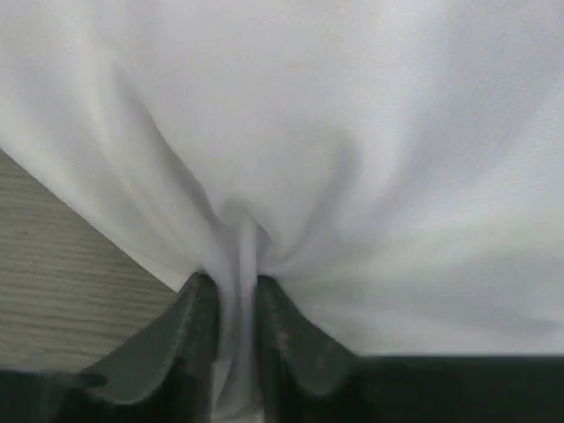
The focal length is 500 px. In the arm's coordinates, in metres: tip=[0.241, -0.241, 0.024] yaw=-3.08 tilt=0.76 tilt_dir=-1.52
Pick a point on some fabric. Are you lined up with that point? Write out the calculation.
Fabric: pixel (386, 117)
Where the gripper would land if lowered straight down: (233, 292)
Error right in the image ≈ 0.043 m
Error up in the image ≈ 0.050 m
Image right, in the arm's axes = (cos(yaw), sin(yaw)) = (cos(-3.08), sin(-3.08)) = (-0.998, -0.062)
Image up, in the arm's axes = (-sin(yaw), cos(yaw)) = (0.062, -0.998)
Move = error right * image right + error up * image up = 0.043 * (-0.998, -0.062) + 0.050 * (0.062, -0.998) = (-0.040, -0.053) m
Goal = tip + move = (0.241, -0.241) + (-0.040, -0.053) = (0.201, -0.294) m
Length of the move = sqrt((-0.040)^2 + (-0.053)^2) = 0.066 m
Lined up (within 0.02 m)? 0.066 >= 0.02, so no
